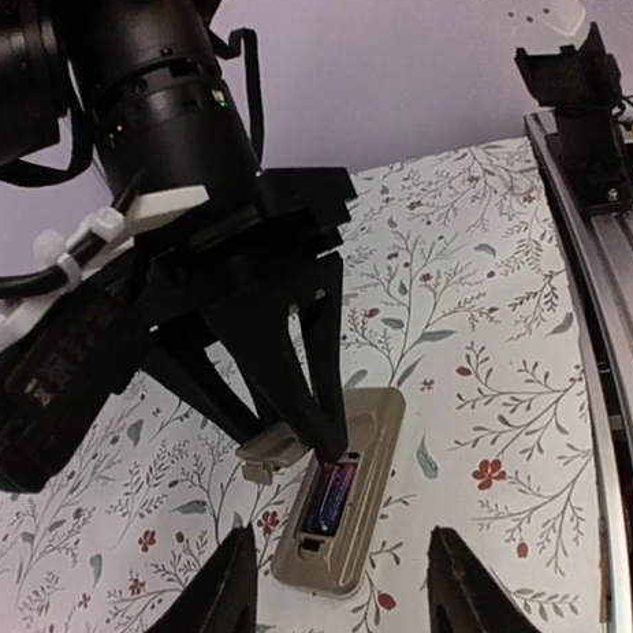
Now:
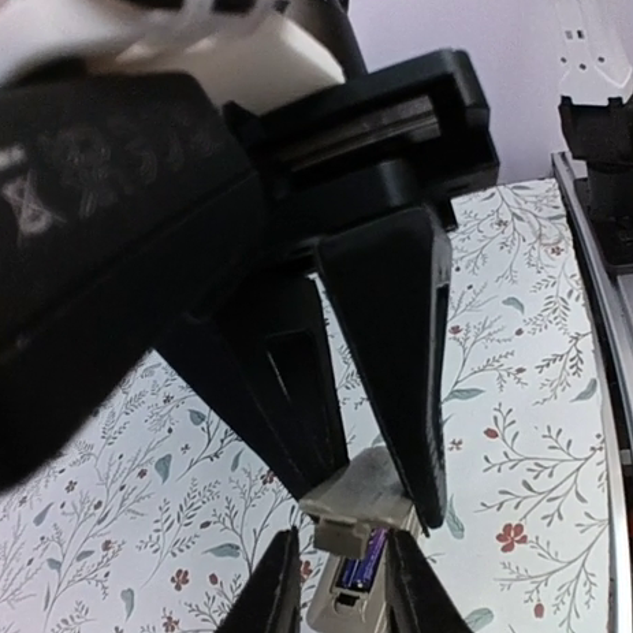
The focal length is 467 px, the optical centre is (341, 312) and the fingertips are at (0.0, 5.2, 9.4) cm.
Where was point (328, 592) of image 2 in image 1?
[292, 538]
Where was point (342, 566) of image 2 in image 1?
[306, 511]
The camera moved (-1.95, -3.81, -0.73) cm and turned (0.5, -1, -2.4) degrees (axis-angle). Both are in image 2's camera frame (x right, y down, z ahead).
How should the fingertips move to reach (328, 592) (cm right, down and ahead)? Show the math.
Match in image 1: (292, 538)
Lens distortion: too large to triangulate
Estimated depth ~ 22.6 cm
Right of the camera ~ -0.7 cm
Down from the camera ~ 15.5 cm
Offset = (right, down, depth) - fingertips = (-0.7, 15.5, 22.6) - (0.0, 5.2, 9.4) = (-0.7, 10.3, 13.2) cm
If I closed now, would that point be between the fingertips? no
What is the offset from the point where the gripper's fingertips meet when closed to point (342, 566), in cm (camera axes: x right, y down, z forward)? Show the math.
Match in image 1: (306, 511)
Lens distortion: too large to triangulate
Estimated depth ~ 23.9 cm
Right of the camera ~ 0.0 cm
Down from the camera ~ 14.5 cm
Offset = (right, down, depth) - fingertips = (0.0, 14.5, 23.9) - (0.0, 5.2, 9.4) = (0.0, 9.3, 14.5) cm
If I closed now, would that point be between the fingertips? no
